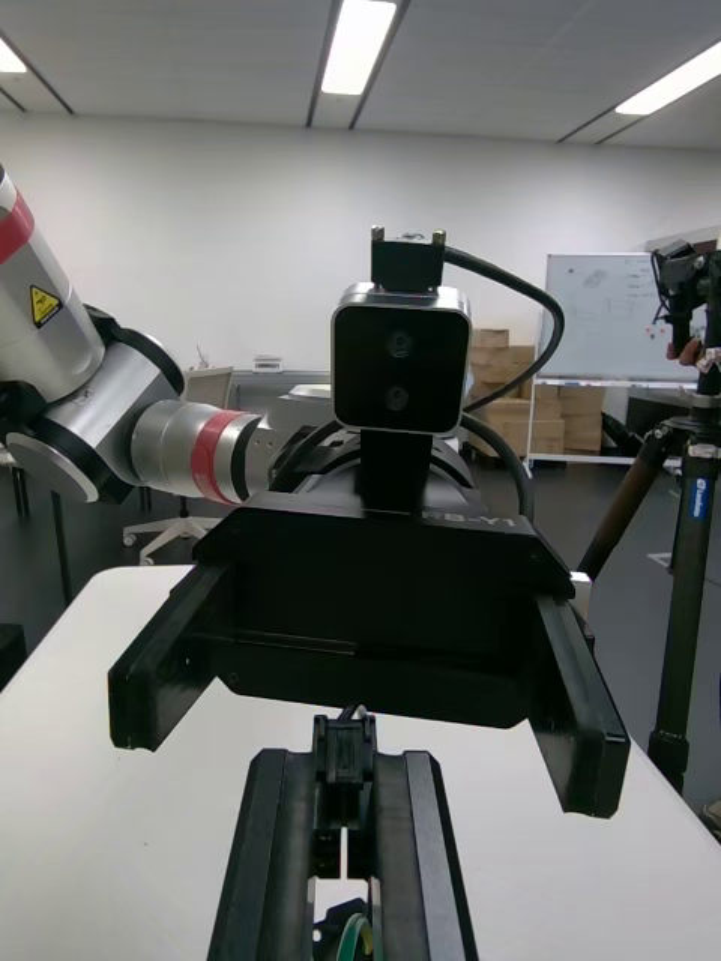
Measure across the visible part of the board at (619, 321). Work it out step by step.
Physical size ~ 92.2 cm
Endpoints: (618, 379), (621, 254)
Size in the image = sqrt((621 - 618)**2 + (379 - 254)**2) = 125 px
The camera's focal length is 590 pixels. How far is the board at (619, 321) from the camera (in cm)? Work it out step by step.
Depth = focal length * physical size / size in the image = 590 * 92.2 / 125 = 435.2 cm
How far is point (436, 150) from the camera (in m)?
4.802
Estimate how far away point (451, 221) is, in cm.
488.3
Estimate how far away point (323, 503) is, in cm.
19.1
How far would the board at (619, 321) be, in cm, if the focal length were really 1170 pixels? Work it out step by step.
Depth = focal length * physical size / size in the image = 1170 * 92.2 / 125 = 863.0 cm
